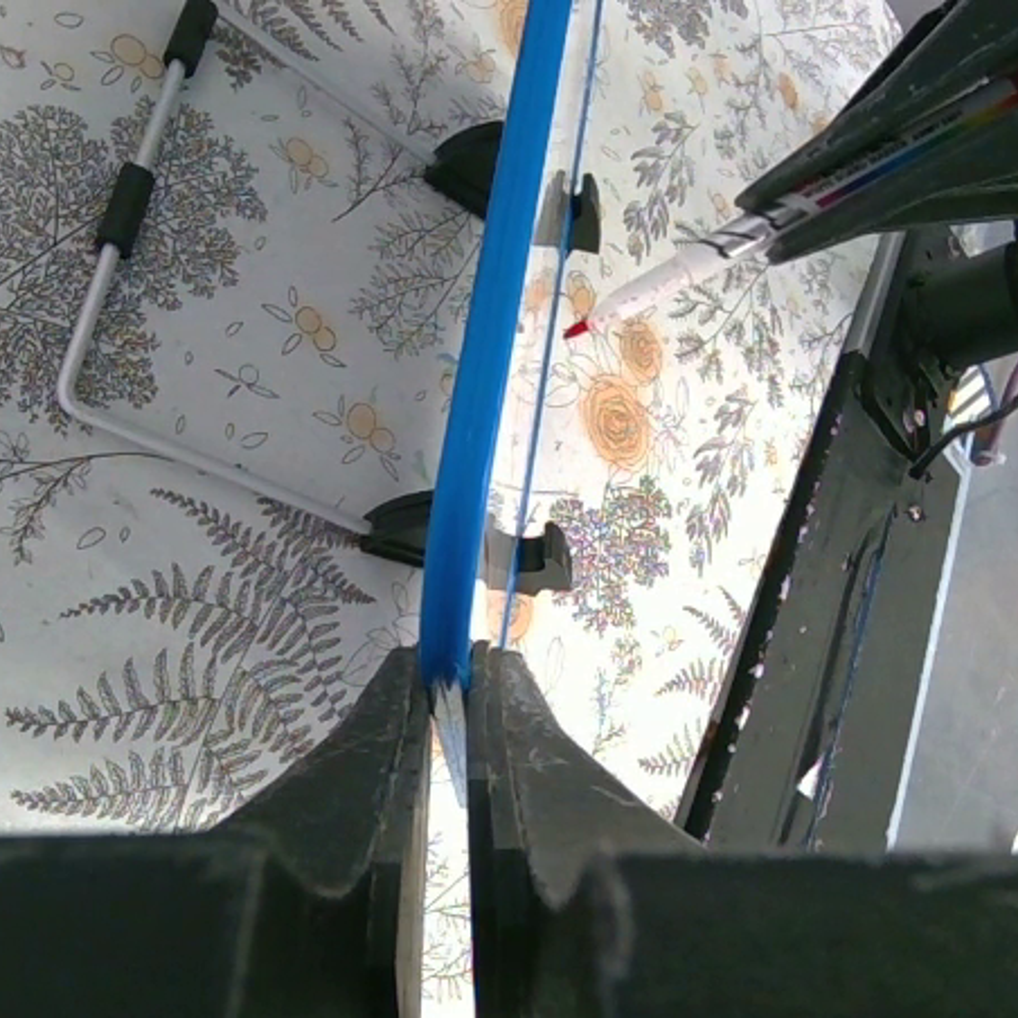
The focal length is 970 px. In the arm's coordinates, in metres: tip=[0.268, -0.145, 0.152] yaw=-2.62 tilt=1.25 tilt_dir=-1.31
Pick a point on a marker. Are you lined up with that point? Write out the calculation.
Marker: pixel (706, 257)
Going straight down, the gripper lands at: (140, 740)
Offset right in the picture ≈ 0.090 m
Offset up in the picture ≈ 0.118 m
Picture right, in the arm's axes = (cos(yaw), sin(yaw)) = (cos(-2.62), sin(-2.62)) = (-0.867, -0.498)
Picture up, in the arm's axes = (-sin(yaw), cos(yaw)) = (0.498, -0.867)
Move = offset right * picture right + offset up * picture up = 0.090 * (-0.867, -0.498) + 0.118 * (0.498, -0.867) = (-0.019, -0.147) m
New position = tip + move = (0.268, -0.145) + (-0.019, -0.147) = (0.249, -0.292) m
Distance to move = sqrt((-0.019)^2 + (-0.147)^2) = 0.148 m
Lined up (within 0.02 m)? 0.148 >= 0.02, so no
